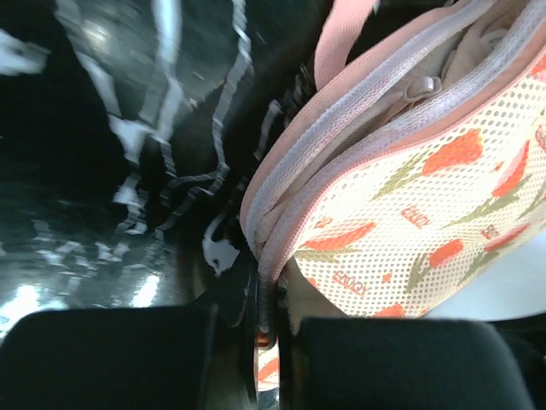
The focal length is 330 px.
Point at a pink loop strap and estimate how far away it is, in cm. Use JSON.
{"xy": [341, 38], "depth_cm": 11.8}
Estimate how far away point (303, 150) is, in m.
0.103
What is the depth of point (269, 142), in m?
0.128
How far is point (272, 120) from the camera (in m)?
0.124
